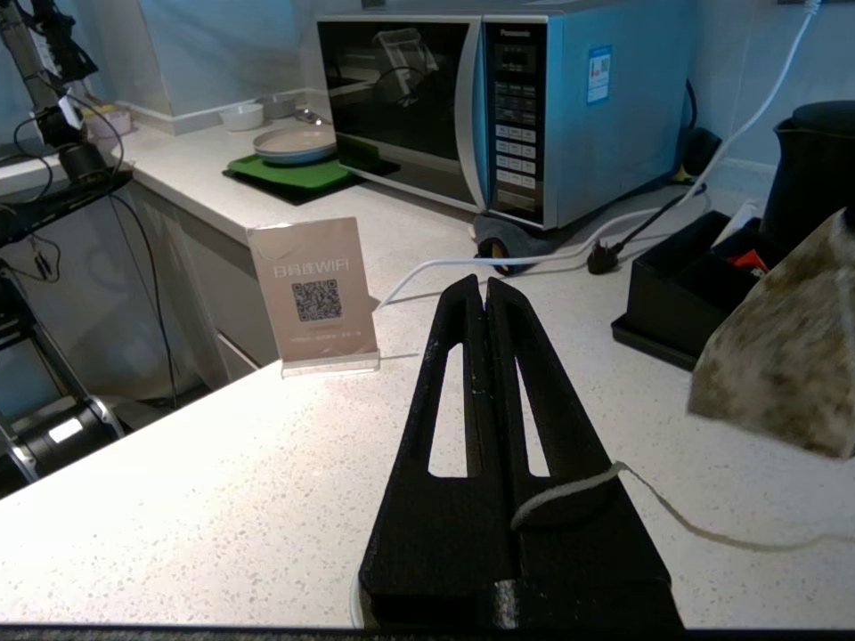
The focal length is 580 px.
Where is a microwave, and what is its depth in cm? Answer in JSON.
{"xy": [508, 101], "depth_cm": 71.0}
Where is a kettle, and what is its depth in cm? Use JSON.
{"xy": [853, 141], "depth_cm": 53.1}
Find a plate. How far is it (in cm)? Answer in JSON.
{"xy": [295, 145], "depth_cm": 117.2}
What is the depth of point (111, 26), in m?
1.53
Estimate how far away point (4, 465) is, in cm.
137.0
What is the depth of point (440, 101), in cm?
78.6
